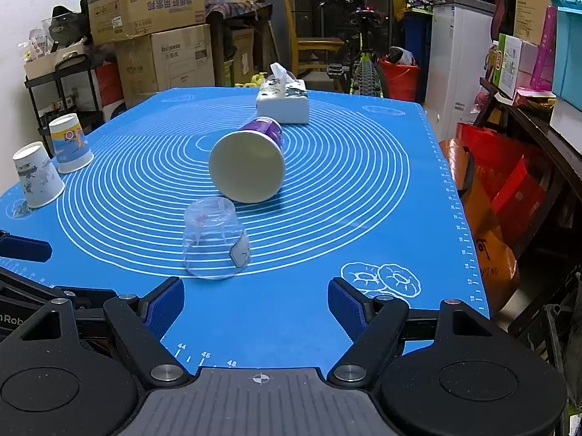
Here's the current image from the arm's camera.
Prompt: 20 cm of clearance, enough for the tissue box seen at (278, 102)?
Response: Yes

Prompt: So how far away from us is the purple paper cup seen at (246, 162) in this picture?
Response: Roughly 31.3 cm

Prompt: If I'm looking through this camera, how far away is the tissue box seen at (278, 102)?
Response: Roughly 49.6 cm

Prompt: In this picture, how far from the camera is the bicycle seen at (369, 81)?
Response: Roughly 79.7 cm

